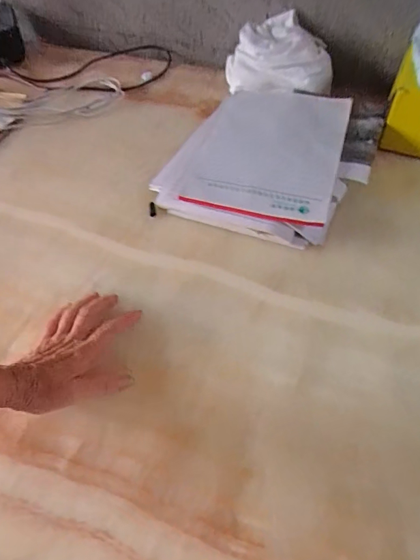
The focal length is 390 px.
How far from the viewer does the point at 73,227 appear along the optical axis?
0.530 meters

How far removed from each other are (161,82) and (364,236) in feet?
1.605

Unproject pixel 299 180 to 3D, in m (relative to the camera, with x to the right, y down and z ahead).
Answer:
(0.116, -0.130, 0.505)

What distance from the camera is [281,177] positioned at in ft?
1.657

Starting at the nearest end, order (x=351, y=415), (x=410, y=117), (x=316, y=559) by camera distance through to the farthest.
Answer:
(x=316, y=559), (x=351, y=415), (x=410, y=117)

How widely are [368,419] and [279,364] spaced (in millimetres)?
98

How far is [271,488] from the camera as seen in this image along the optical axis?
345 millimetres

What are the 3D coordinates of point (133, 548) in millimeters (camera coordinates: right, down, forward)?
(-64, 224, 324)

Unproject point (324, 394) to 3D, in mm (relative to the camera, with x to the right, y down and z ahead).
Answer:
(116, 116, 394)

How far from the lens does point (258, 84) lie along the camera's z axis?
0.670 meters

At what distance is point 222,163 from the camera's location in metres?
0.529

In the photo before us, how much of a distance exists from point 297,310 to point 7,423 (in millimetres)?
327

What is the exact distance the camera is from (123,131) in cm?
65.9

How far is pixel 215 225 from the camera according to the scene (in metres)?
0.518

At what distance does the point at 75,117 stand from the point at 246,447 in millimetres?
611

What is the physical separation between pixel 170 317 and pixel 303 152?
0.289 meters

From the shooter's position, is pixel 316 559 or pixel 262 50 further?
pixel 262 50

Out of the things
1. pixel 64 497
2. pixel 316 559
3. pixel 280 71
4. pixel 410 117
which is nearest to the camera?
pixel 316 559

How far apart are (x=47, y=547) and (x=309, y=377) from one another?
27.9cm

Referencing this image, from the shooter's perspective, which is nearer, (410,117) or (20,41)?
(410,117)

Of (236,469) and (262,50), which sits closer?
(236,469)

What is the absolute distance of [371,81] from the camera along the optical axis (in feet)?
2.379

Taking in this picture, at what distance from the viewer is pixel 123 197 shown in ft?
1.871
